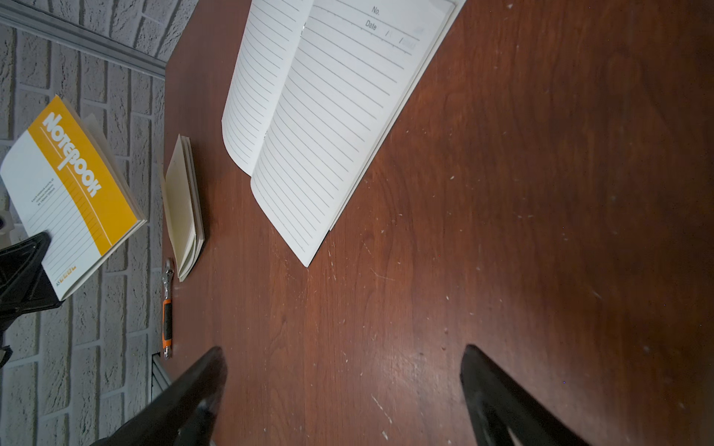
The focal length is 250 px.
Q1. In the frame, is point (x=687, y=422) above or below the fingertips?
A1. below

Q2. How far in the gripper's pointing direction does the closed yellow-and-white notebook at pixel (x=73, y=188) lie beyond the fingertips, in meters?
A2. 0.217 meters

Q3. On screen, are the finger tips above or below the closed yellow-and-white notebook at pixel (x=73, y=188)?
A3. below

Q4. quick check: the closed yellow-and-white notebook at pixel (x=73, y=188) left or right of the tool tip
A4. left

